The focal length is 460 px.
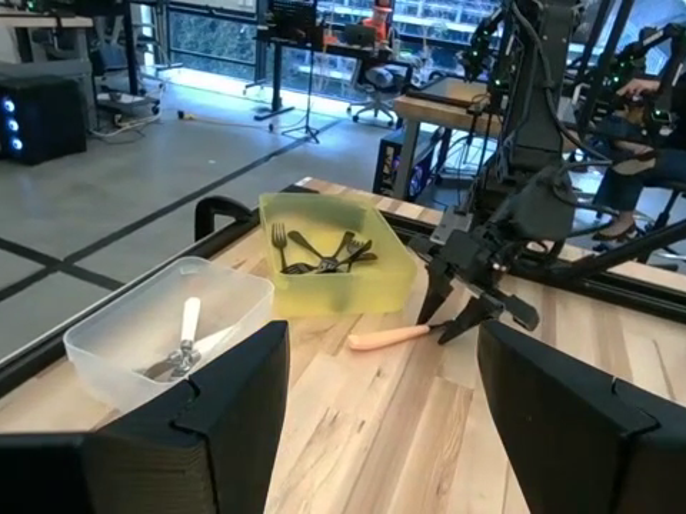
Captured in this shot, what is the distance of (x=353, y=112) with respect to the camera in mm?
4516

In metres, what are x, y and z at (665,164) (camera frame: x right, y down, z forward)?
(1.480, -0.423, 2.113)

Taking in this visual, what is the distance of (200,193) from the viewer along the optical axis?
9.235 feet

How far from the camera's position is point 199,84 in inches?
195.32

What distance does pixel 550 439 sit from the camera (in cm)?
7.6

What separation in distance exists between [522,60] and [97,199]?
8.535ft

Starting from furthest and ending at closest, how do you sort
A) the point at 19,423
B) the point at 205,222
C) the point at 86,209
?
1. the point at 86,209
2. the point at 205,222
3. the point at 19,423

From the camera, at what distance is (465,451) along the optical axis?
430 mm

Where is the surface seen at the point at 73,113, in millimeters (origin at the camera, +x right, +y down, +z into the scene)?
(-1775, -946, 3029)

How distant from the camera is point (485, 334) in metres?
0.103

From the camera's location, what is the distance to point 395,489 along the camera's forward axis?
389 millimetres

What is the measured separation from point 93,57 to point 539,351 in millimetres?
4644

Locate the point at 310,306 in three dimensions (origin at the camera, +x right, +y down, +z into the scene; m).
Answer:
(-0.040, 0.061, 0.574)

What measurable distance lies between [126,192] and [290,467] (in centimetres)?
269.0

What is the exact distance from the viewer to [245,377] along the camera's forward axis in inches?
2.95

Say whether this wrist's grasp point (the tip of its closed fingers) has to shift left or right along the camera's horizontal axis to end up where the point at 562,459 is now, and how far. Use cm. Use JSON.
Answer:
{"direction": "right", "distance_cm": 2.5}

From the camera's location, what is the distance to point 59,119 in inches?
115.92

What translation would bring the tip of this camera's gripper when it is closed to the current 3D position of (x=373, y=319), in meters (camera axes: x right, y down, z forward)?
(0.030, 0.060, 0.486)

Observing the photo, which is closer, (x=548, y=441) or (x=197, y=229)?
(x=548, y=441)

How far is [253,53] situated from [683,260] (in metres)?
4.152

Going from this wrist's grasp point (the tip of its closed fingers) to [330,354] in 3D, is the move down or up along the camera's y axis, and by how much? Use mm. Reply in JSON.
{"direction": "down", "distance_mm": 91}

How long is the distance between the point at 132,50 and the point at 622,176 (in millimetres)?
3820

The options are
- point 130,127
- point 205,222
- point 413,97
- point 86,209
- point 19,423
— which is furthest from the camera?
point 130,127

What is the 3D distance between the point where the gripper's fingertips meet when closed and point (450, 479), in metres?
0.353

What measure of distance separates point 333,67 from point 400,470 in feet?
14.625

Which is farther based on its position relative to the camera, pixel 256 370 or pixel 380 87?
pixel 380 87
